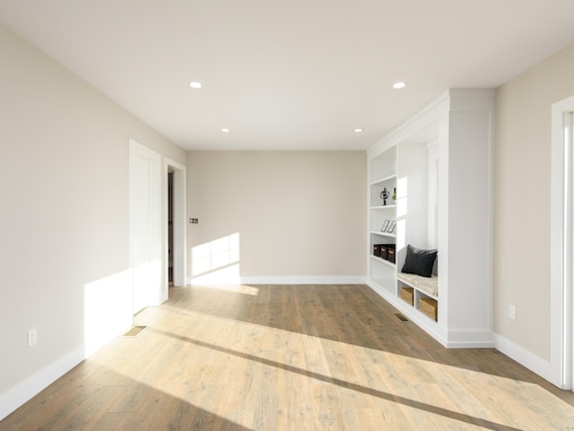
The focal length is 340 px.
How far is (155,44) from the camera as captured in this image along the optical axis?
7.76 ft

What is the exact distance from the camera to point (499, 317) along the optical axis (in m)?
3.21

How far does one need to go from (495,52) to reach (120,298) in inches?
165

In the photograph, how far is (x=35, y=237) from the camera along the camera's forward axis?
237cm

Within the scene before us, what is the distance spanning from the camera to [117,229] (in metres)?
3.58

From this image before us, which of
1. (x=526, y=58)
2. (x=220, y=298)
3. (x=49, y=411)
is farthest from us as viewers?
(x=220, y=298)

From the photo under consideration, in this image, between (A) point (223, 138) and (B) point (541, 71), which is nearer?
(B) point (541, 71)

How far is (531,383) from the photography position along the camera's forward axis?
259 cm

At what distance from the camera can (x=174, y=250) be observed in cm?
605

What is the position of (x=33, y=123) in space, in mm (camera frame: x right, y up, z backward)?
(-1785, 647, -2359)

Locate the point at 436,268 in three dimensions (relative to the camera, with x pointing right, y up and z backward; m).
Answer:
(2.02, -0.72, -4.55)

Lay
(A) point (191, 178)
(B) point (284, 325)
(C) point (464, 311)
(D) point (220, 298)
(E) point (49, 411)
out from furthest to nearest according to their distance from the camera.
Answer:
1. (A) point (191, 178)
2. (D) point (220, 298)
3. (B) point (284, 325)
4. (C) point (464, 311)
5. (E) point (49, 411)

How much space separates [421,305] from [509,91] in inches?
95.0

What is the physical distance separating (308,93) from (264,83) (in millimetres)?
487

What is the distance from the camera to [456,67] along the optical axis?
277 cm

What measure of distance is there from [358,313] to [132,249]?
120 inches

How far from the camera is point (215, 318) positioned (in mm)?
4207

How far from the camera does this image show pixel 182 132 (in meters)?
4.86

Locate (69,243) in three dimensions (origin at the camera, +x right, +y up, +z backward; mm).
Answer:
(-1794, -233, -2755)

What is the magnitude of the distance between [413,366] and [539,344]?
101 centimetres

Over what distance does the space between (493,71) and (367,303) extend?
331 cm

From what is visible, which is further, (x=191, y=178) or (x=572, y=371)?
(x=191, y=178)

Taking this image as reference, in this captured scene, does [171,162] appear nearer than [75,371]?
No
